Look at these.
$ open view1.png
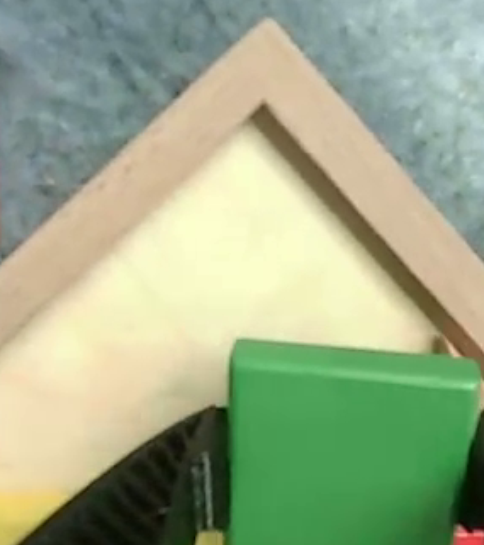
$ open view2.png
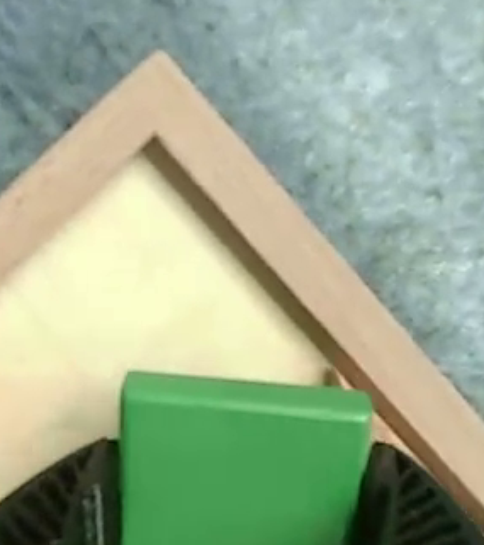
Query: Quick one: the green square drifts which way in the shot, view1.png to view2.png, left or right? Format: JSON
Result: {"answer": "left"}
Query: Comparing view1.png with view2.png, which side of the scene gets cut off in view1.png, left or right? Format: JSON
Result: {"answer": "right"}
